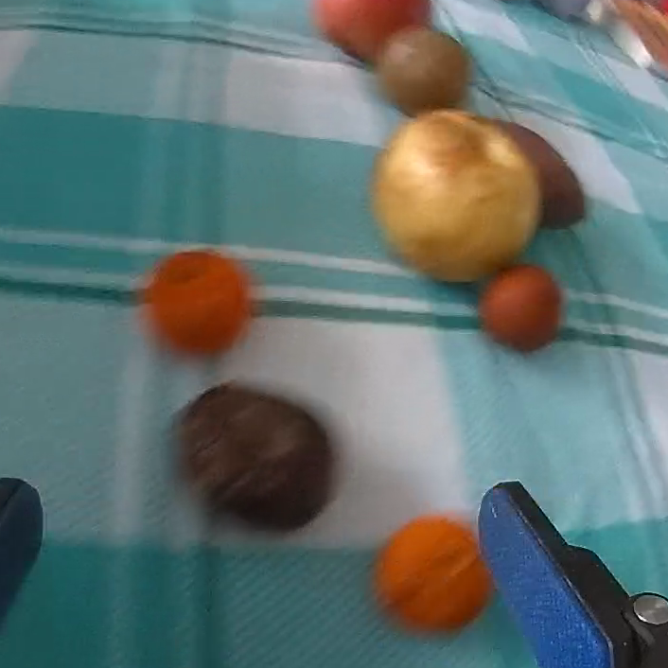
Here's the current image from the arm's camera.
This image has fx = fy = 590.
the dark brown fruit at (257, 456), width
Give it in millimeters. The width of the dark brown fruit at (257, 456) is 42 millimeters.
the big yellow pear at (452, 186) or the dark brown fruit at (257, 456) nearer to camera Of the dark brown fruit at (257, 456) and the big yellow pear at (452, 186), the one nearer the lens is the dark brown fruit.
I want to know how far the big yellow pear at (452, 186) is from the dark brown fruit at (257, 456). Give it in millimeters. The distance of the big yellow pear at (452, 186) from the dark brown fruit at (257, 456) is about 111 millimeters.
